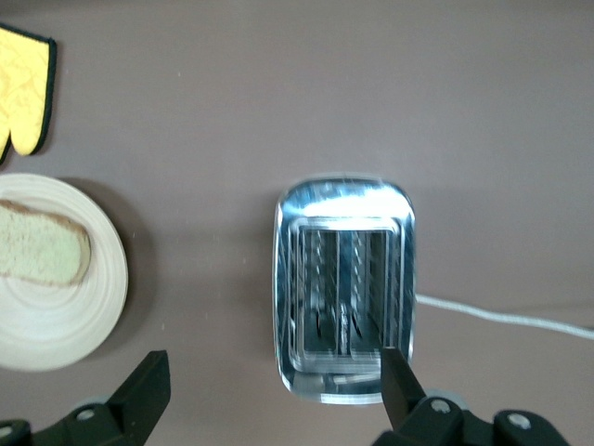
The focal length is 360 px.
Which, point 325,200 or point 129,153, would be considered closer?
point 325,200

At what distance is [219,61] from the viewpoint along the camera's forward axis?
553 mm

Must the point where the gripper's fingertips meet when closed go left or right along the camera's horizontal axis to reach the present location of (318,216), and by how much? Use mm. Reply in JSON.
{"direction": "right", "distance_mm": 31}

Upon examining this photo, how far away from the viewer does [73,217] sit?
0.550 meters

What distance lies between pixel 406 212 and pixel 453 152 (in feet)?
0.771

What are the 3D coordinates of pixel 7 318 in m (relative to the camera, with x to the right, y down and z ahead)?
(-0.472, 0.152, 0.576)

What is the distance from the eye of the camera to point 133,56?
55.5cm

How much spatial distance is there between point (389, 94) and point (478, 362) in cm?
45.1

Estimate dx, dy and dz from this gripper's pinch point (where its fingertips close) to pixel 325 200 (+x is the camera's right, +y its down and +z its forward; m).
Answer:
(0.038, -0.085, 0.215)

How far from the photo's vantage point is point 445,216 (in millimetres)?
561

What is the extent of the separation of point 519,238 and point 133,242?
2.017 feet

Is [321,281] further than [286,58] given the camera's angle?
No

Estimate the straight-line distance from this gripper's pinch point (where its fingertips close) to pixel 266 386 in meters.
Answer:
0.473

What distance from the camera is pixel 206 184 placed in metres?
0.567

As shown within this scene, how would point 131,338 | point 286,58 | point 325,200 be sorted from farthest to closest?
point 131,338
point 286,58
point 325,200

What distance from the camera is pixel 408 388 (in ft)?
0.379

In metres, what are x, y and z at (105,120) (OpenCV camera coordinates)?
(-0.307, -0.165, 0.564)

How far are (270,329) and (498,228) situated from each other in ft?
1.299

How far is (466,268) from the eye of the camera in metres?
0.566

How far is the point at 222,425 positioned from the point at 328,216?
0.433 m

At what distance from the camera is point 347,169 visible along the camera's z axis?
0.560 m

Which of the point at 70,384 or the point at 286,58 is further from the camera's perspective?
the point at 70,384

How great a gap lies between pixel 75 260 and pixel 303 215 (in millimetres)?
393

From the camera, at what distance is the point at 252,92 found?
555 mm

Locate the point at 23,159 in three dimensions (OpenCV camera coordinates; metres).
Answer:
(-0.443, -0.105, 0.572)

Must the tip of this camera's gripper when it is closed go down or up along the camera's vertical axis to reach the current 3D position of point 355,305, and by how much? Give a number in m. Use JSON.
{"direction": "down", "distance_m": 0.029}

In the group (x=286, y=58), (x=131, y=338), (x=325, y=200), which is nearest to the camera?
(x=325, y=200)
